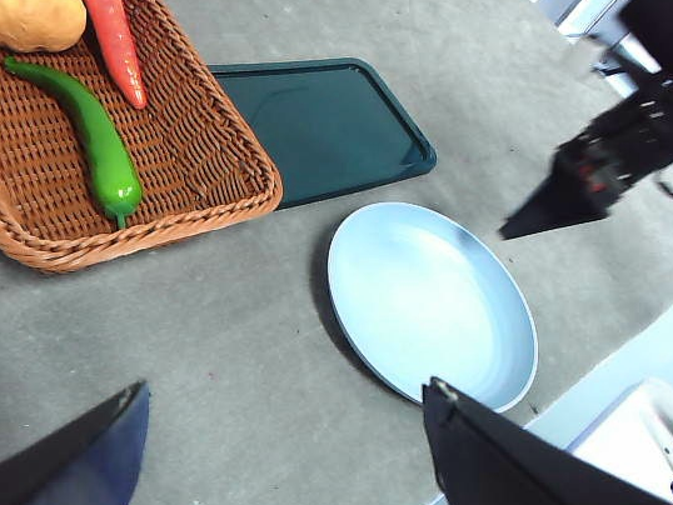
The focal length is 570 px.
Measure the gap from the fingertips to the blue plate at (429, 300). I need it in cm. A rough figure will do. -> 38 centimeters
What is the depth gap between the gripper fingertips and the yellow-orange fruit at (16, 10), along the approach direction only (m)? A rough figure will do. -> 0.32 meters
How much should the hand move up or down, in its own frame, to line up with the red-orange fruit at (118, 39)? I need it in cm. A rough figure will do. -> up 9 centimeters
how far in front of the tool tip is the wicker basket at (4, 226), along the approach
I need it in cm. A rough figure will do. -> 18 centimeters
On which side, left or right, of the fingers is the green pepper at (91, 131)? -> left
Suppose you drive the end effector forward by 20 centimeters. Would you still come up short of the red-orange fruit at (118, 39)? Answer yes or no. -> yes
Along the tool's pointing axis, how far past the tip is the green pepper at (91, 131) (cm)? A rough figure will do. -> 29 centimeters
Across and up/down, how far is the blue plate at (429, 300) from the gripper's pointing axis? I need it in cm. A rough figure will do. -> right 12 centimeters / down 12 centimeters
